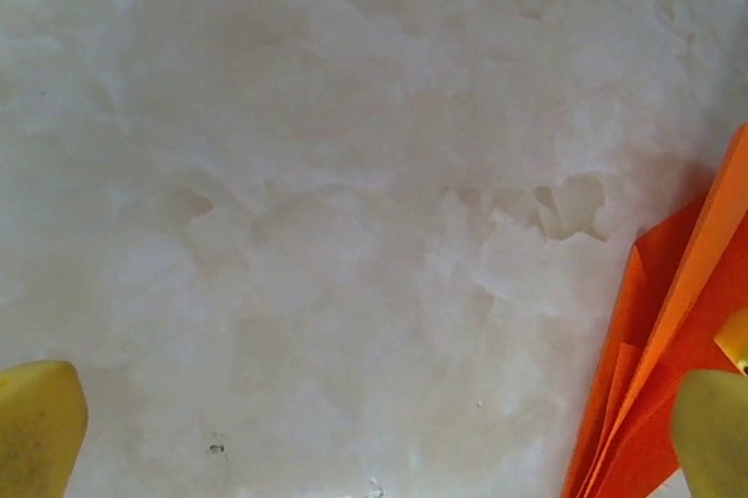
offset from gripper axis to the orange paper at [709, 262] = right: 5.8 in; down: 2.9 in
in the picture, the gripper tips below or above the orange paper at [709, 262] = below
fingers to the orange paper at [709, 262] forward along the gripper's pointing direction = 5.9 in
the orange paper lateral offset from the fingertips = right: 5.8 in
